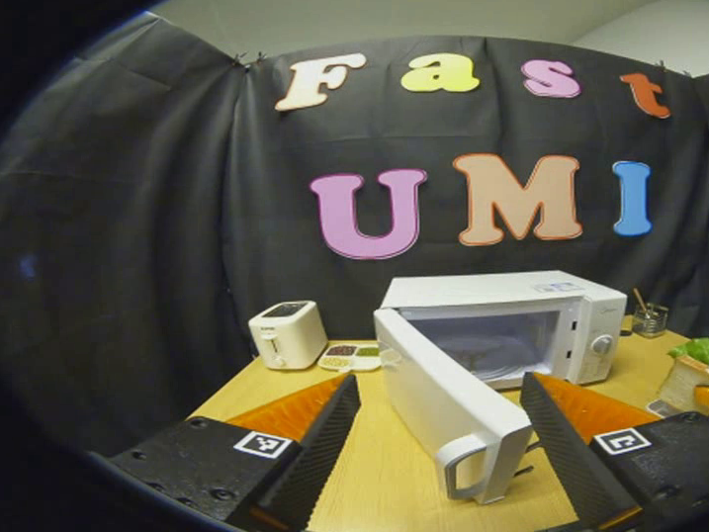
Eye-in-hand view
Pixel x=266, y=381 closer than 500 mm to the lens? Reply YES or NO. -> NO.
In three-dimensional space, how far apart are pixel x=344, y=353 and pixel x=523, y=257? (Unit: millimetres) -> Around 550 mm.
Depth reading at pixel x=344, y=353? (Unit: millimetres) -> Around 790 mm.
